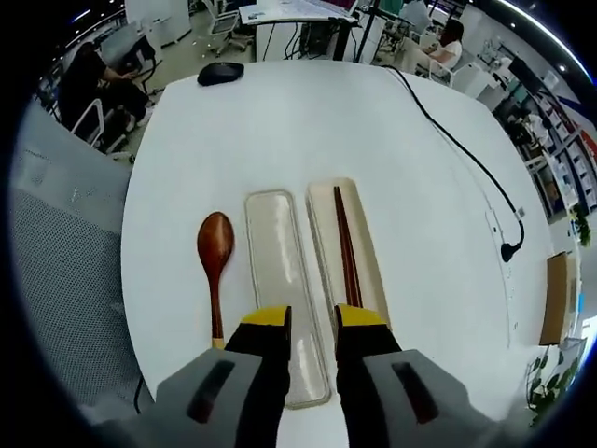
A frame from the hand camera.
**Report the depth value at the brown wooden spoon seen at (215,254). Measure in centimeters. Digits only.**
17.6

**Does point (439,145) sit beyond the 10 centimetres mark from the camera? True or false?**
true

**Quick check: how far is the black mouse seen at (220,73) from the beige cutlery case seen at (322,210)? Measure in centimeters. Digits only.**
33.7

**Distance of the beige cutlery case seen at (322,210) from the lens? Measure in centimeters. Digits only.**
21.1

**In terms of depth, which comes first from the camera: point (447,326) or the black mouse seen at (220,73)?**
point (447,326)

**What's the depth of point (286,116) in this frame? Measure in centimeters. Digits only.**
26.7

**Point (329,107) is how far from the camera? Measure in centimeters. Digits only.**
28.6

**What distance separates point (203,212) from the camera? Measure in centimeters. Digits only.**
19.9

